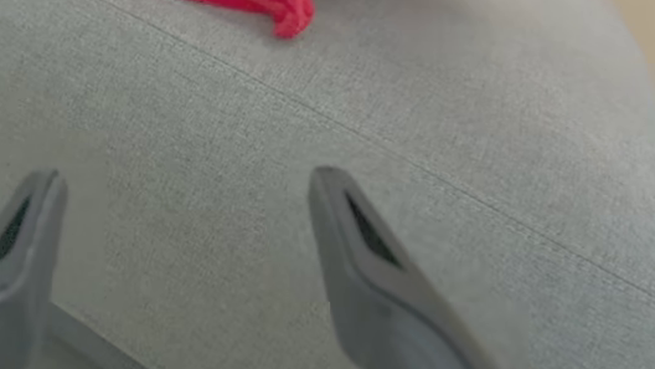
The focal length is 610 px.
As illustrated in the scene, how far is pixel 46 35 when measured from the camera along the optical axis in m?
0.331

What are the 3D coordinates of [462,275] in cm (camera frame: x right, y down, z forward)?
(6.6, 4.6, 33.8)

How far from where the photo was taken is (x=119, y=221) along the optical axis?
0.356 meters

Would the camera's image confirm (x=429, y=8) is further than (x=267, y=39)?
Yes

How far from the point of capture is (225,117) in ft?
1.094

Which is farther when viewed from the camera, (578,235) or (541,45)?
(541,45)

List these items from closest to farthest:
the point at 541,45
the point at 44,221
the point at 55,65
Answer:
the point at 44,221 → the point at 55,65 → the point at 541,45

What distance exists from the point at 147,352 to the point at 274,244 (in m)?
0.136

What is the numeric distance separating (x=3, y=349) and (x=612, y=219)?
343 millimetres

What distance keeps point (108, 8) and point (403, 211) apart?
20.3cm

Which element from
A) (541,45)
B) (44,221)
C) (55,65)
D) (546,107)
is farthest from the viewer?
(541,45)

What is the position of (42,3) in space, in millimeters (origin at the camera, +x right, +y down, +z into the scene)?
(-169, -110, 332)

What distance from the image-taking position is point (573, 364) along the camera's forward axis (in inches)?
13.46

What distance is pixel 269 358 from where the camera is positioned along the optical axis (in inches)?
14.61

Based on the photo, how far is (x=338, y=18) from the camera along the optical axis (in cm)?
38.3

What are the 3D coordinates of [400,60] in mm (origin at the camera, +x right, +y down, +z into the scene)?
(42, -74, 378)

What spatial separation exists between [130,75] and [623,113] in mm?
322

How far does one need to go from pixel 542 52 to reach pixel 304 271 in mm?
242

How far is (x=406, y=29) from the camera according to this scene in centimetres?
40.4

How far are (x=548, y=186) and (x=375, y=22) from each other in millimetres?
138

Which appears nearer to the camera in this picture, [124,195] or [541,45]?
[124,195]

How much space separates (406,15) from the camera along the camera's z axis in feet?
1.366

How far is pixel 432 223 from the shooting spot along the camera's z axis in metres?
0.338
